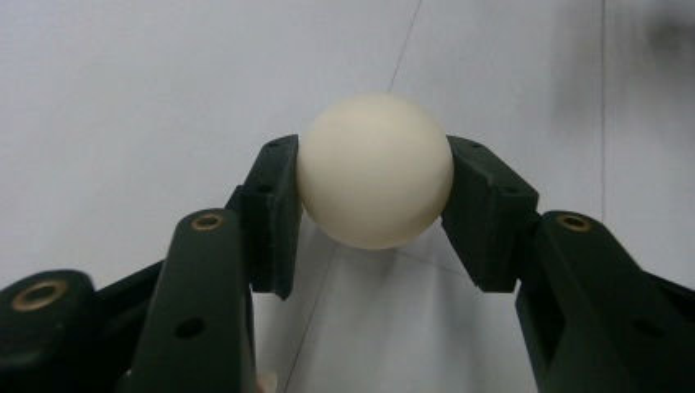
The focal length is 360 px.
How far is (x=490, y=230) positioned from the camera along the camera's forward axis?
6.6 centimetres

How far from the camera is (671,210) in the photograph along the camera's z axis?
0.14m

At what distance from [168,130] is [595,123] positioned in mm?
175

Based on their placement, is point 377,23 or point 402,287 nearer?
point 402,287

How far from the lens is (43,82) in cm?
12.9

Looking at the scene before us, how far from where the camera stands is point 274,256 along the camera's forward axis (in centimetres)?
7.0

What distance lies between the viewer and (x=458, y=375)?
0.10 m

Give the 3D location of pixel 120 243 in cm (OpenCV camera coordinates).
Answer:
(-7.0, 1.4, 10.9)

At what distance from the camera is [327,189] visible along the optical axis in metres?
0.07

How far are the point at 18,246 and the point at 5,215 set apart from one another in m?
0.01

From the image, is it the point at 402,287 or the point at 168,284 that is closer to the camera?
the point at 168,284

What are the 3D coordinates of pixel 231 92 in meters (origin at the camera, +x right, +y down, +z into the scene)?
(-0.045, -0.041, 0.138)

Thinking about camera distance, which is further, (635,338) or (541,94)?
(541,94)

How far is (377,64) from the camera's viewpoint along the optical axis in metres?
0.15

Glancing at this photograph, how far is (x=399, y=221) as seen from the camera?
0.07m

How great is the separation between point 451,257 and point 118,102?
0.13 meters

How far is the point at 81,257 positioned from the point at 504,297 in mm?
132

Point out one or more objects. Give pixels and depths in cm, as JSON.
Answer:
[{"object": "cream ball", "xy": [374, 169], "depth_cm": 6.9}]
